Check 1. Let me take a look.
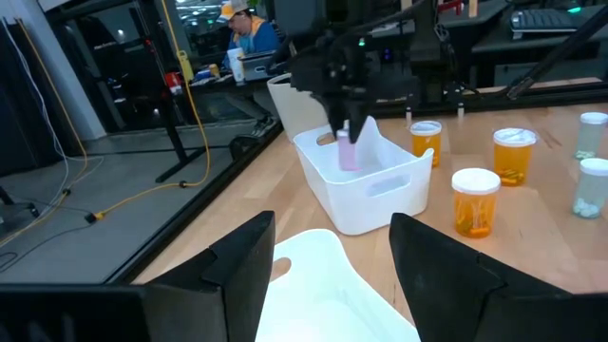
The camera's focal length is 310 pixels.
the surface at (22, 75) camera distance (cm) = 348
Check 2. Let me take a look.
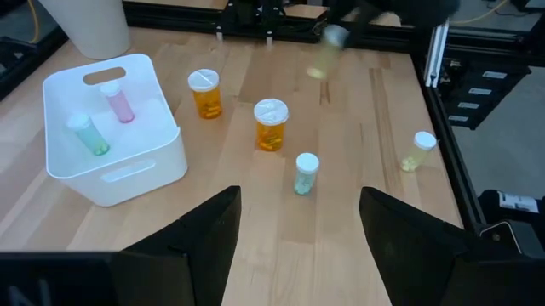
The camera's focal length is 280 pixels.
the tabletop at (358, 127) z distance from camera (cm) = 45
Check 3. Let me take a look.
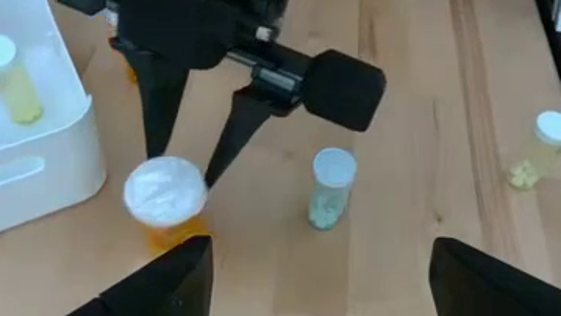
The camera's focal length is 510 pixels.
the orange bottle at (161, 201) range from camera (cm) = 28
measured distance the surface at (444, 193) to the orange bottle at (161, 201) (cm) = 21
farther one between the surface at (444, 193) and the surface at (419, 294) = surface at (444, 193)
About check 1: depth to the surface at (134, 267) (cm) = 38
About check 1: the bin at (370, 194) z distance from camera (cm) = 35
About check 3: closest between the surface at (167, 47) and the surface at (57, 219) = surface at (167, 47)
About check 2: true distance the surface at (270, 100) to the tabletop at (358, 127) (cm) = 16
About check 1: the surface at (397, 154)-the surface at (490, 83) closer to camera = surface at (397, 154)
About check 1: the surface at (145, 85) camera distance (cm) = 247
